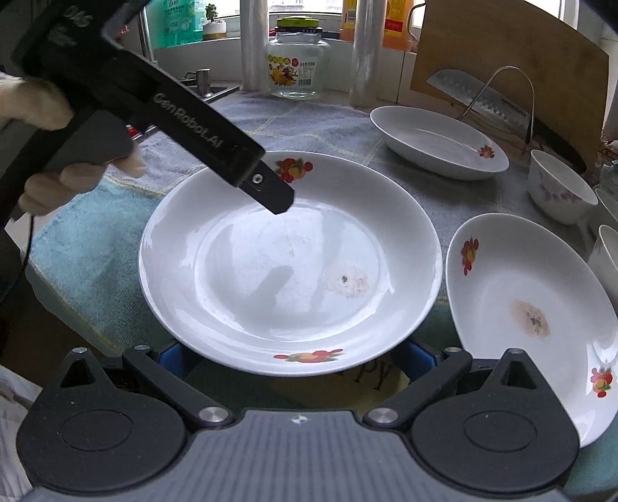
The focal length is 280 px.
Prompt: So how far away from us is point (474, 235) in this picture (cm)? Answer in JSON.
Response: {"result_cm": 18.2}

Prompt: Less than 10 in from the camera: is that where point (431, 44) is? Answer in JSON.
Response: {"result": false}

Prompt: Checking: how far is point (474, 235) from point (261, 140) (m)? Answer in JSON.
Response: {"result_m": 0.255}

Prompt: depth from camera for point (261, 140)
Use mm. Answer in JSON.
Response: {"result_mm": 318}

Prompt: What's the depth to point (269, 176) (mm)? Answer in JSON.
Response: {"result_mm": 150}

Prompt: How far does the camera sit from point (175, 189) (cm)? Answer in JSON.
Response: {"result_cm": 18.9}

